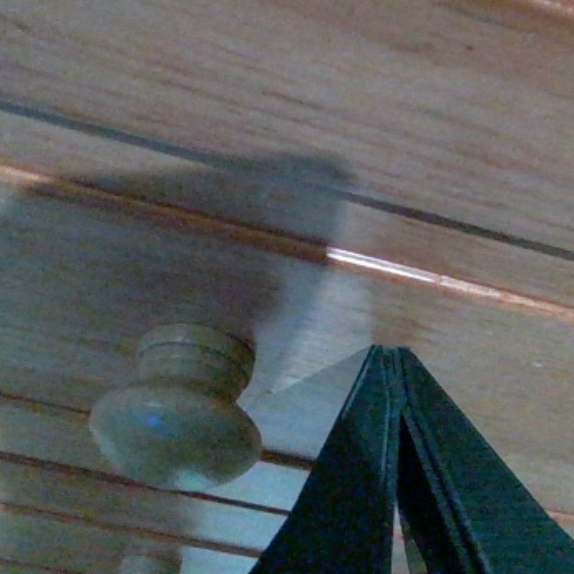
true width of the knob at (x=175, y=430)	20 mm
